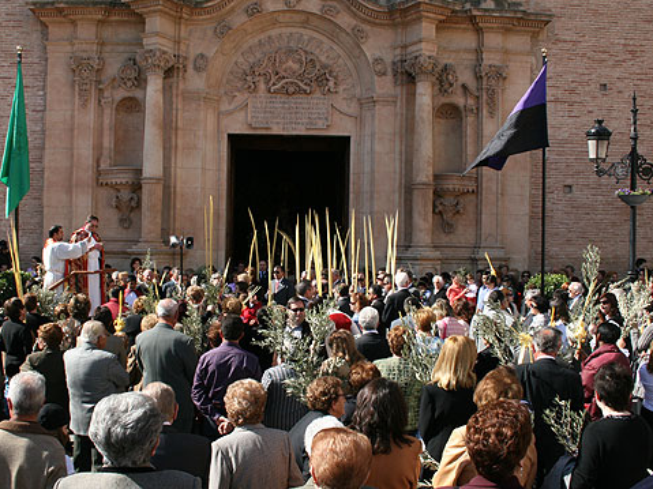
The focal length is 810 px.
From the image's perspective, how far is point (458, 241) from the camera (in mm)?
21158

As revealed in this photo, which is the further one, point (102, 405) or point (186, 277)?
point (186, 277)

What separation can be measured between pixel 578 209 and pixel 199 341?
1613 centimetres

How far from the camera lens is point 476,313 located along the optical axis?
8444mm

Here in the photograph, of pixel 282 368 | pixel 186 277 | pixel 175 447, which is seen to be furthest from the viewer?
pixel 186 277

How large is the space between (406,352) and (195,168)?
590 inches

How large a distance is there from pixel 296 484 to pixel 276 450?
246 millimetres

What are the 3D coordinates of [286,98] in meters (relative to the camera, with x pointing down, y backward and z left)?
(-3.81, -21.17, 1.03)

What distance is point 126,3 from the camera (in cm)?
2007

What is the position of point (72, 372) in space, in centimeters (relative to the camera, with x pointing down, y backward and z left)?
(102, -639, 202)

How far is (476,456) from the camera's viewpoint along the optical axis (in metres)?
3.50

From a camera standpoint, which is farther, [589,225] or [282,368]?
[589,225]

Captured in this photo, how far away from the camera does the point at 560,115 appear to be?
22107 millimetres

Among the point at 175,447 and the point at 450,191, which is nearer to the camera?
the point at 175,447

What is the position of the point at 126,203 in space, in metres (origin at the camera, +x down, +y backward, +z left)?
(-1.05, -20.61, 5.12)

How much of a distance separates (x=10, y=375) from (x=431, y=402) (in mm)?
4293

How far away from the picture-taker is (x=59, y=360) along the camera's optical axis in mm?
6736

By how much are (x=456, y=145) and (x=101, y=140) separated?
9237 millimetres

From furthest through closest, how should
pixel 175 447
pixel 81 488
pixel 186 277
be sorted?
pixel 186 277 > pixel 175 447 > pixel 81 488

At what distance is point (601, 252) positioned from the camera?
72.7 ft

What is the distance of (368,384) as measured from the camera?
4.56m

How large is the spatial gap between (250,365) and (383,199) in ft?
47.9

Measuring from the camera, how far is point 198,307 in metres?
9.11
